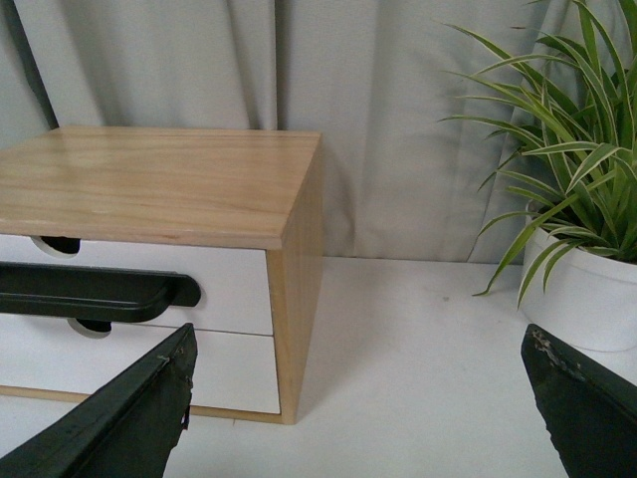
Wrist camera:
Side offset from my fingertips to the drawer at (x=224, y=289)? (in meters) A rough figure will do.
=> I'd say 0.08 m to the left.
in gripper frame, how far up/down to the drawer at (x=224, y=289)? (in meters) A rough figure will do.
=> It's 0.11 m down in the gripper's frame.
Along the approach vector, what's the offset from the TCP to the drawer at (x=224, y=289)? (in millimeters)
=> 161 mm along the approach axis.
